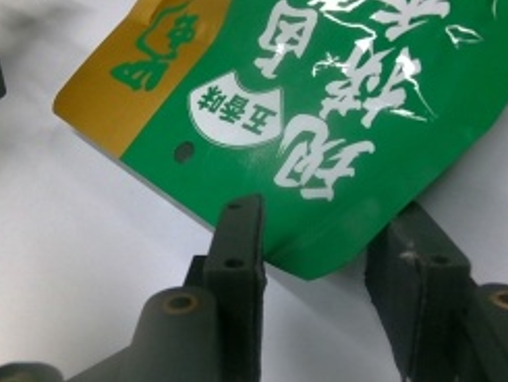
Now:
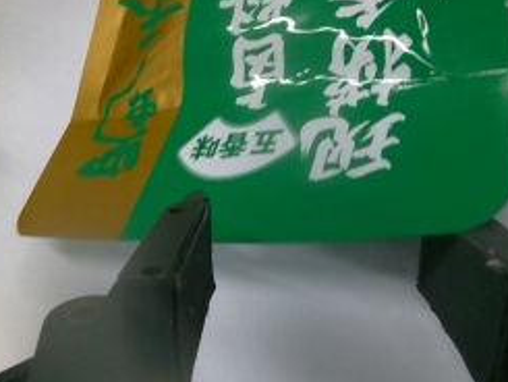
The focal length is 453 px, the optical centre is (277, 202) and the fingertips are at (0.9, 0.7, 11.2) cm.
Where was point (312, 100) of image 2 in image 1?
[441, 44]
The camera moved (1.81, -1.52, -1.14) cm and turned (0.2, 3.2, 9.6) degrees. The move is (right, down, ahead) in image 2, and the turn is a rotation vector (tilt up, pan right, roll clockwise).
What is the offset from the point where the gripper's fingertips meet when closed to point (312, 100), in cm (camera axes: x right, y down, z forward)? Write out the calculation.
Same point in image 1: (441, 44)
Lens distortion: small
Without the rotation = (441, 44) rotated by (-0.2, -3.2, -9.6) degrees = (385, 26)
Shift in y = 26 − 100 = -74 px
Pixels from centre = 26 − 202 = -176 px
Depth = (focal length × move down − pixels from centre × move ahead) ÷ shift = (453 × (-1.52) − (-176) × (-1.14)) ÷ (-74) = (-688.56 − 200.64) ÷ (-74) = -889.2 ÷ (-74) = 12.0 cm
Right of the camera = (x − centre x) × depth ÷ focal length = (312 − 277) × 12.0 ÷ 453 = 0.9 cm
Down from the camera = (y − centre y) × depth ÷ focal length = (100 − 202) × 12.0 ÷ 453 = -2.7 cm
From the fingertips = (right, down, depth) − fingertips = (0.9, -2.7, 12.0) − (0.9, 0.7, 11.2) = (0.0, -3.4, 0.8) cm
Between the fingers? no
